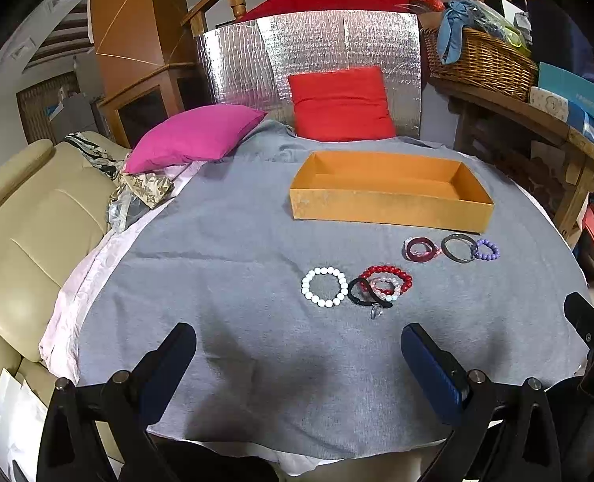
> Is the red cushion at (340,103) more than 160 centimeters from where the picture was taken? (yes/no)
No
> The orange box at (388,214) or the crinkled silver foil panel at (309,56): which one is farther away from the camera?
The crinkled silver foil panel
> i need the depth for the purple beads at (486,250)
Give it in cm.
32.2 centimeters
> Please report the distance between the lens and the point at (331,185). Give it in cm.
52.7 centimeters
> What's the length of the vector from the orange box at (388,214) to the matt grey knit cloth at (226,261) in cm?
28.2 centimeters
